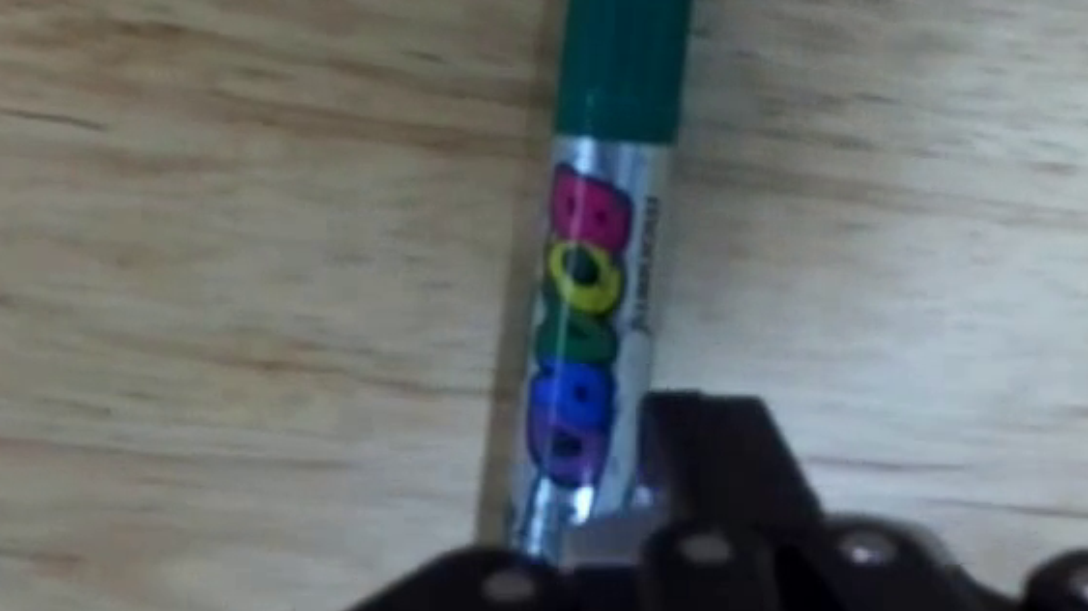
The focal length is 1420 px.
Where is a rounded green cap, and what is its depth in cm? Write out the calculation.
Location: (627, 24)
Edges: (569, 0), (688, 14)
Size in the image = sqrt((688 - 569)^2 + (14 - 0)^2) = 120 px
Physical size ≈ 1.5 cm
Distance from the camera = focal length * physical size / size in the image = 1420 * 1.5 / 120 = 17.8 cm
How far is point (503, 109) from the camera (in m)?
0.197
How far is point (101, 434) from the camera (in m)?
0.206
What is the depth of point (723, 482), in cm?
14.3
